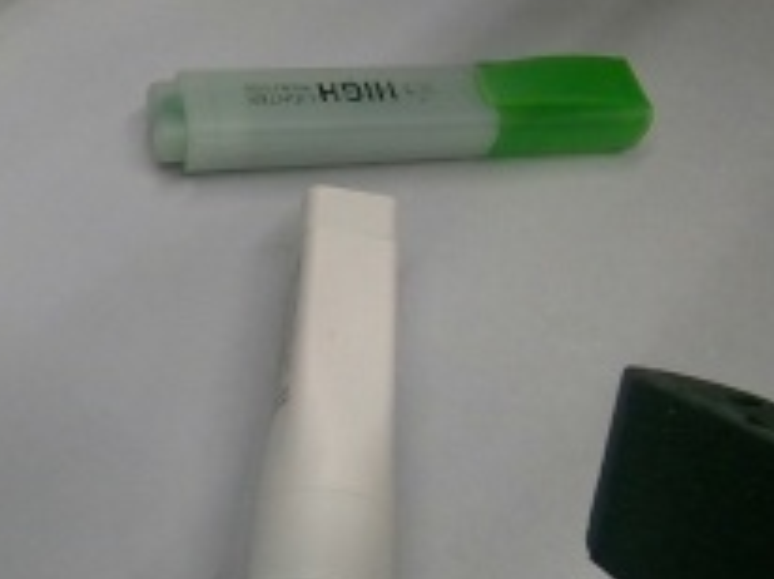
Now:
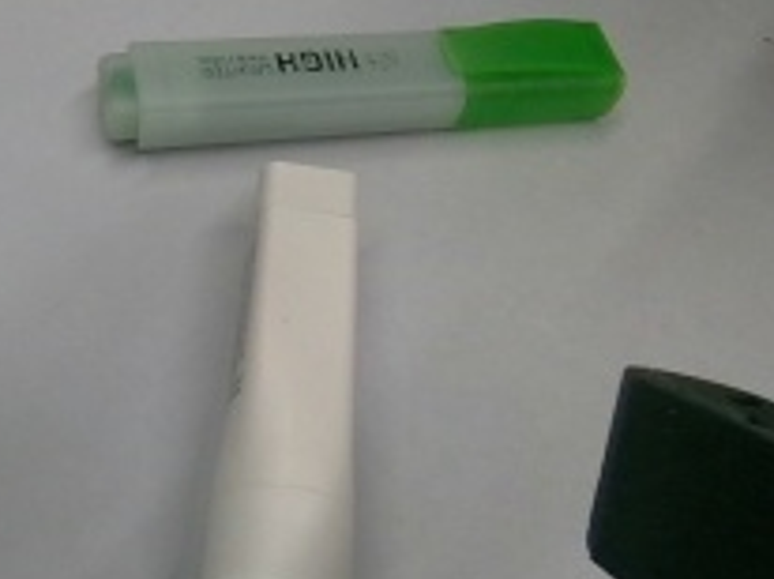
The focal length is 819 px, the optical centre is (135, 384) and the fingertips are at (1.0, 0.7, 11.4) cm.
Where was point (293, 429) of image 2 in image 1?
[337, 437]
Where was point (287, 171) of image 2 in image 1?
[329, 194]
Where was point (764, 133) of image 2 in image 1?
out of view
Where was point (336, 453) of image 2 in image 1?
[378, 459]
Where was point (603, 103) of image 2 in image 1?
[630, 135]
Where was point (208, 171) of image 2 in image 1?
[253, 193]
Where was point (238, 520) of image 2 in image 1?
[283, 522]
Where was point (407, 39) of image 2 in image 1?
[444, 72]
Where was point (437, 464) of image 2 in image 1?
[471, 475]
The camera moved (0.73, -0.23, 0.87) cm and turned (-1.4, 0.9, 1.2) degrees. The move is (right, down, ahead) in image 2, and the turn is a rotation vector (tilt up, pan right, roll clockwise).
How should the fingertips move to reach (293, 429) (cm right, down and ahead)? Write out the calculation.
Same point in image 1: (337, 437)
Lens distortion: small
Without the rotation = (337, 437) rotated by (1.4, -0.9, -1.2) degrees = (324, 413)
Shift in x = 324 − 293 = 31 px
Pixels from centre = 324 − 135 = 189 px
Depth = (focal length × move right − pixels from centre × move ahead) / shift = (819 × 0.73 − 189 × 0.87) / 31 = (597.87 − 164.43) / 31 = 433.44 / 31 = 14.0 cm
Right of the camera = (x − centre x) × depth / focal length = (293 − 135) × 14.0 / 819 = 2.7 cm
Down from the camera = (y − centre y) × depth / focal length = (429 − 384) × 14.0 / 819 = 0.8 cm
Offset = (right, down, depth) − fingertips = (2.7, 0.8, 14.0) − (1.0, 0.7, 11.4) = (1.7, 0.1, 2.6) cm
Is that point where the fingertips would close? no
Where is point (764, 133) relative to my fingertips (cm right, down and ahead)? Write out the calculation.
Same point in image 1: out of view, so can't triangulate
Depth ≈ 20.0 cm
Right of the camera ≈ 15.5 cm
Down from the camera ≈ -6.2 cm
Offset = (right, down, depth) − fingertips = (15.5, -6.2, 20.0) − (1.0, 0.7, 11.4) = (14.5, -6.9, 8.6) cm
Is that point where the fingertips would close? no
